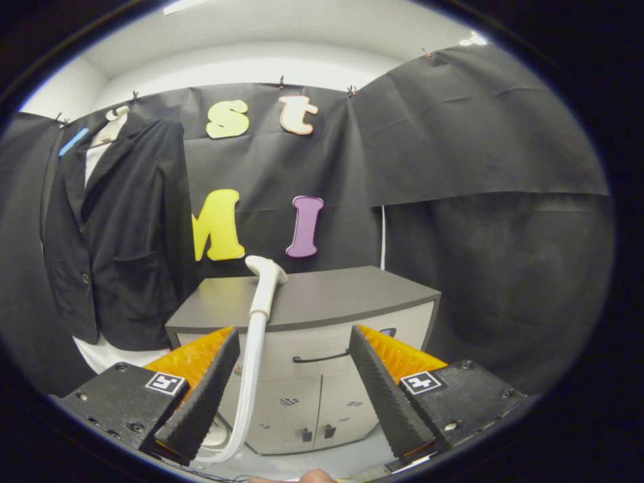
Is the spot at (x=263, y=391) at a shallower depth than the spot at (x=190, y=235)? True or false? true
the depth at the dark blazer near (x=121, y=235)? 0.285 metres
Guess how far the grey cabinet near (x=345, y=302) is from the lens. 0.380 metres
